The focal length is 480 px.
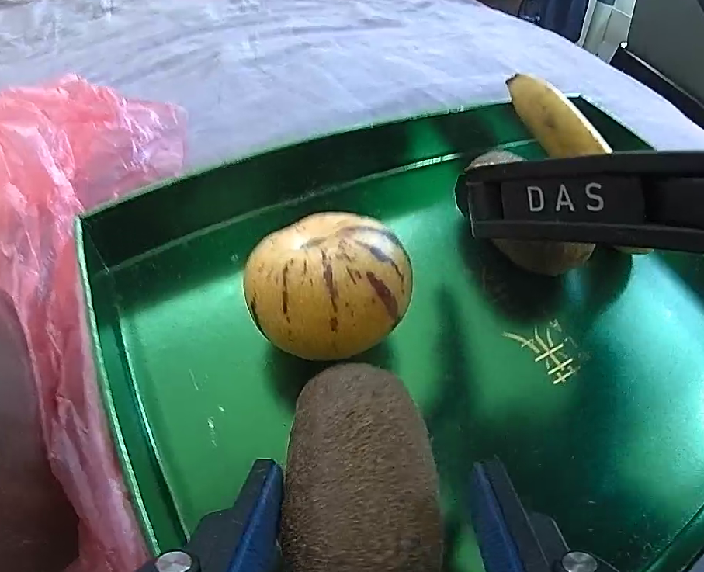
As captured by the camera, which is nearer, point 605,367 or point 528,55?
point 605,367

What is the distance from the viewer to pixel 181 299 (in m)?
0.181

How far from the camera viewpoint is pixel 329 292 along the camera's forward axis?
0.441ft

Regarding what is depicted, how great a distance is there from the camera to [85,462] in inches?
4.17

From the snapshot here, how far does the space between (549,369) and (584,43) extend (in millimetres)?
1803

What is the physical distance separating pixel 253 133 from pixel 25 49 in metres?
0.440

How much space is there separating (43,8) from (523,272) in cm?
79.9

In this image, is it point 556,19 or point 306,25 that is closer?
point 306,25

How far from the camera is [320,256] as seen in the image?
0.454ft

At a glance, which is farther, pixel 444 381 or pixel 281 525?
pixel 444 381

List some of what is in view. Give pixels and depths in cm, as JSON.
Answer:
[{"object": "banana", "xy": [555, 123], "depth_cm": 22.0}, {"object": "green tray", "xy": [122, 324], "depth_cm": 17.2}, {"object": "striped yellow melon", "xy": [329, 283], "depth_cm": 13.5}]

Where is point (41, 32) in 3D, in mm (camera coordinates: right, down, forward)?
(-401, -345, 461)

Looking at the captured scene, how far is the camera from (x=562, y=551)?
7.3 centimetres

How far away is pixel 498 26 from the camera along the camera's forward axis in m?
0.452

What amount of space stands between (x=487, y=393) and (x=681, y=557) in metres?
0.089

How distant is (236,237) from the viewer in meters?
0.203

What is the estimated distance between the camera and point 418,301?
7.19 inches

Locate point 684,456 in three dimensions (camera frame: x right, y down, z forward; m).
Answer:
(0.124, 0.060, 0.138)
